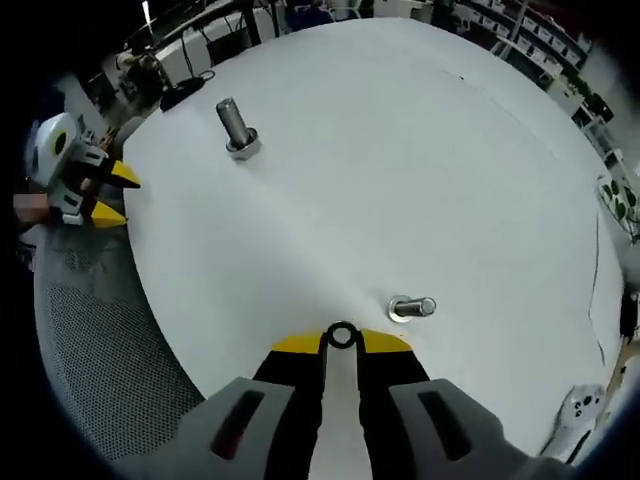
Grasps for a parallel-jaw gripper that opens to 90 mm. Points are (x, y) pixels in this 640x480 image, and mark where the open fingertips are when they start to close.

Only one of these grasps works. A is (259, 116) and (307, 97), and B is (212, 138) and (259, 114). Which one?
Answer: B

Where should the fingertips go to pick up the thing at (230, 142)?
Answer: [[209, 144], [261, 110]]

